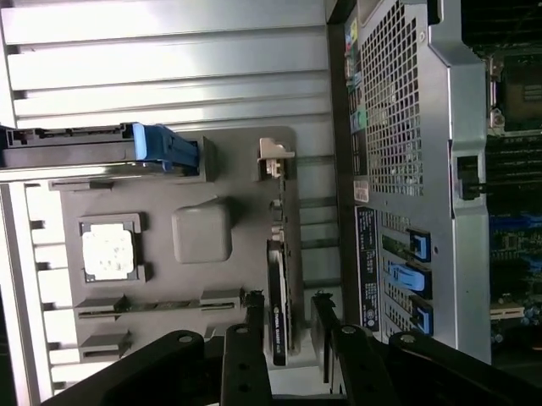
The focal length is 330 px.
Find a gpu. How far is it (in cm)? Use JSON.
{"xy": [280, 280], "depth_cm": 23.9}
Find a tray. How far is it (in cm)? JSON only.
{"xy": [241, 169], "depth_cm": 30.5}
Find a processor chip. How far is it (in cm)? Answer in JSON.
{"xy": [107, 252], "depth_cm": 29.3}
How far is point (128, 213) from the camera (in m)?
0.30
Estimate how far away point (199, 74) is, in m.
0.30
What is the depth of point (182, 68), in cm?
30.1
